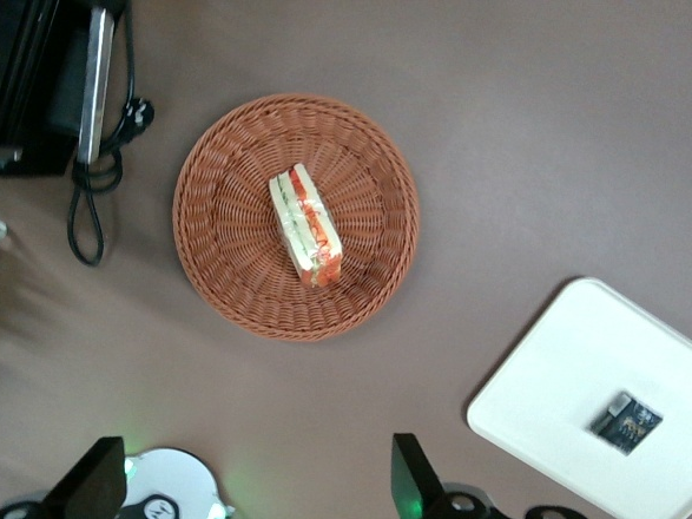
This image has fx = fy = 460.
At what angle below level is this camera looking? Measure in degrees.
78 deg.
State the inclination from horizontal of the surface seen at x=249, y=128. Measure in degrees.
59 deg.
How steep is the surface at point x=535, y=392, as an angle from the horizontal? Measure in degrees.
0 deg.
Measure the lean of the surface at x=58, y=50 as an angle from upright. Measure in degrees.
5 deg.
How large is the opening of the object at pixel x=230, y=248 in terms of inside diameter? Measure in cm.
27.4 centimetres.
